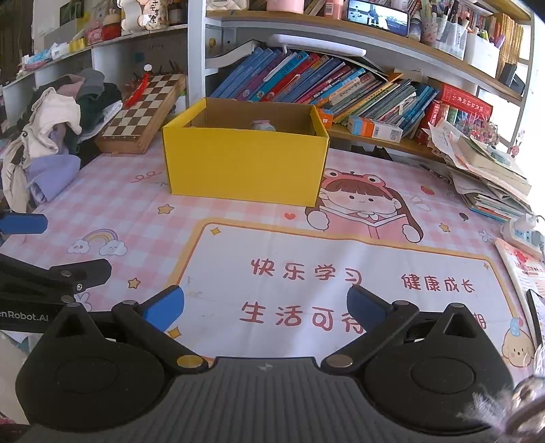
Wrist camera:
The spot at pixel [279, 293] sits 27.2 centimeters from the camera.
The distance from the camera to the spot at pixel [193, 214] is 36.7 centimeters.
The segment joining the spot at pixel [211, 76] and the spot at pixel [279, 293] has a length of 62.0 centimeters.
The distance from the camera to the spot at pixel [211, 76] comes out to 60.9 centimeters.
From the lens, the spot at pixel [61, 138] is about 43.5 centimeters away.
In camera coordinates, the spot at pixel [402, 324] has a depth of 6.9 centimeters.
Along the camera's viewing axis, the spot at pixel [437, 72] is 59.4 centimeters out.
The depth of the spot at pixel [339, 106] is 61.9 centimeters.
